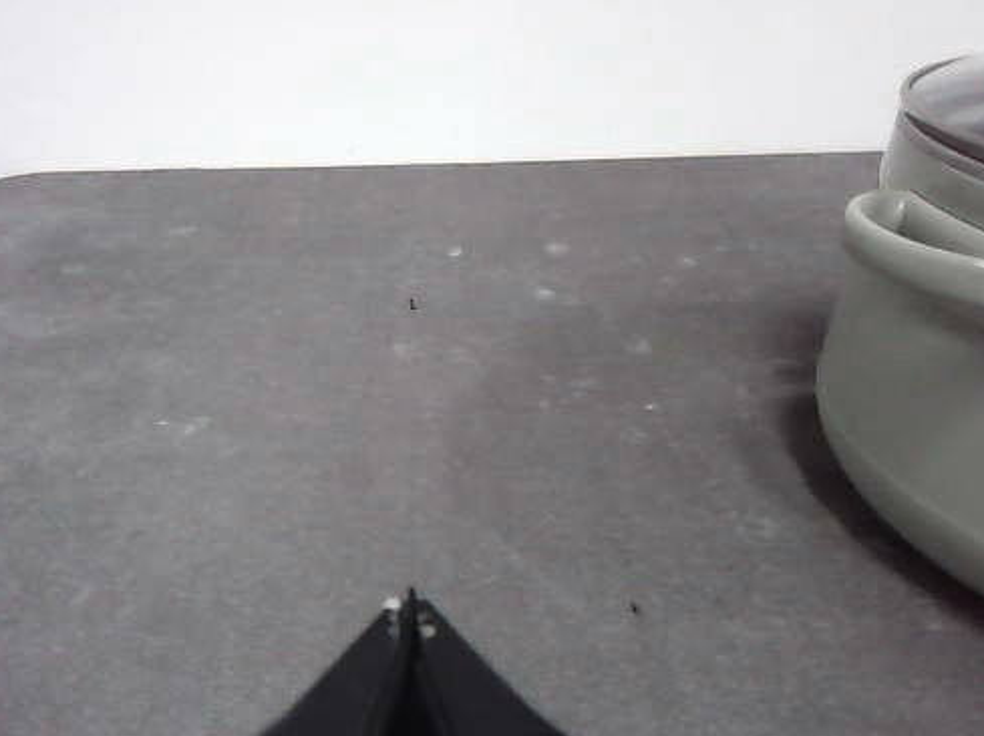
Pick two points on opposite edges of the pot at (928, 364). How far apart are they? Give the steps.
Real size ≈ 17.3 cm
Edge pixels: (927, 69), (927, 554)
Apparent size = 554 - 69 = 485 px
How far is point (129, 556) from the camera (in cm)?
32.9
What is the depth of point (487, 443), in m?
0.386
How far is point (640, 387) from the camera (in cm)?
42.5
